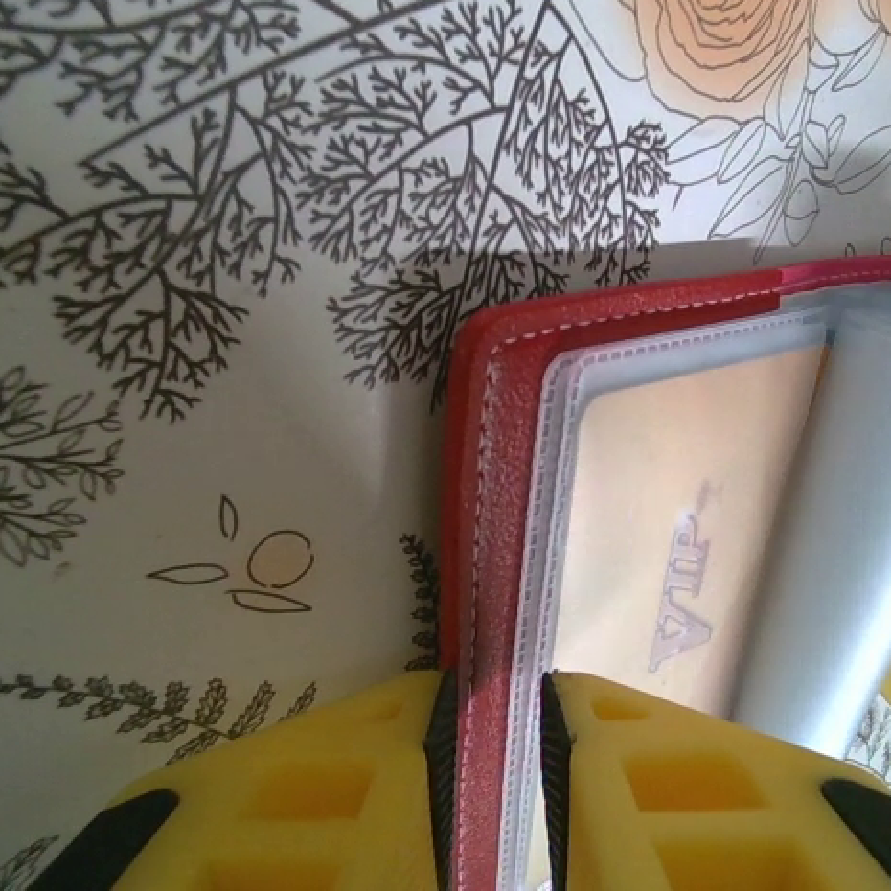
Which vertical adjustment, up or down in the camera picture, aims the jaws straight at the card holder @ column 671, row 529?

up

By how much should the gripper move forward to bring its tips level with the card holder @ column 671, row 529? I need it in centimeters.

2.4 cm

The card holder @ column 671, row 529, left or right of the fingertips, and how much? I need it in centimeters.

2.6 cm right

